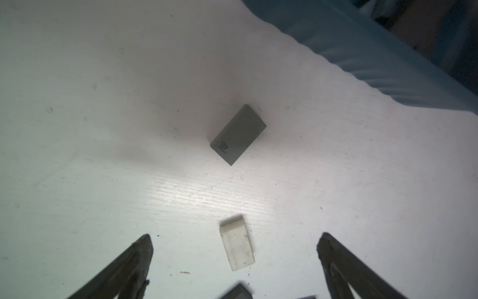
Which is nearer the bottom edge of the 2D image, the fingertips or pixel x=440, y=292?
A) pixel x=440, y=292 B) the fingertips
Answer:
A
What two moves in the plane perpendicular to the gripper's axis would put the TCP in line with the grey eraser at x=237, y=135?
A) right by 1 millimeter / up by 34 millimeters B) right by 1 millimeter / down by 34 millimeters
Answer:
A
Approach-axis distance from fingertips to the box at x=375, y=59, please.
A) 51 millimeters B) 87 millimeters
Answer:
A
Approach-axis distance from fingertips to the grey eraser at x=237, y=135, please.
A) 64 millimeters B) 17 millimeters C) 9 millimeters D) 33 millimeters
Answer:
A
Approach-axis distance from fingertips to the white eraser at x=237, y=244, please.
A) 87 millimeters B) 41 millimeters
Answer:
B
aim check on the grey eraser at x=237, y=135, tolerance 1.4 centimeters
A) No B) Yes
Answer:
A
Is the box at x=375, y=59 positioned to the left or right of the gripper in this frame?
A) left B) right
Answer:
B
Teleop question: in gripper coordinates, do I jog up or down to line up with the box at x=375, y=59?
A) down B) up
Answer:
B
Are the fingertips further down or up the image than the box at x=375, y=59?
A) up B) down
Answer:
B
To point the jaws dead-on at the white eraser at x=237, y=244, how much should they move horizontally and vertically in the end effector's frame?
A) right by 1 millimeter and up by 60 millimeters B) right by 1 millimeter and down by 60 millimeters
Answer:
B
